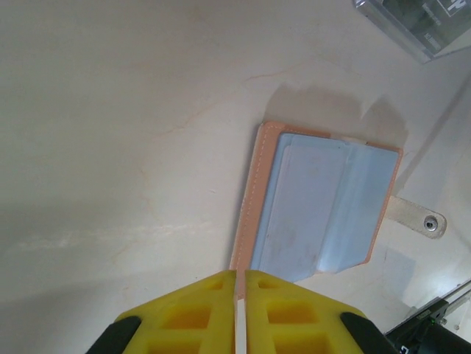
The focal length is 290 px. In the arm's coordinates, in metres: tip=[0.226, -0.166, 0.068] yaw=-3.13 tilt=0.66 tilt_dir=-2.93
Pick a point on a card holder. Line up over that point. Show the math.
Card holder: pixel (316, 206)
Going straight down, the gripper lands at: (170, 223)
Error right in the picture ≈ 0.093 m
Error up in the picture ≈ -0.014 m (measured parallel to the ground, though from here the point appears above the landing spot)
Picture right, in the arm's axes = (cos(yaw), sin(yaw)) = (cos(-3.13), sin(-3.13)) = (-1.000, -0.012)
Picture up, in the arm's axes = (-sin(yaw), cos(yaw)) = (0.012, -1.000)
Move = error right · picture right + error up · picture up = 0.093 · (-1.000, -0.012) + (-0.014) · (0.012, -1.000) = (-0.093, 0.013) m
Goal = tip + move = (0.226, -0.166) + (-0.093, 0.013) = (0.133, -0.153) m
Distance to move = √((-0.093)² + 0.013²) = 0.094 m
Lined up before the move (within 0.02 m)? 0.094 ≥ 0.02, so no
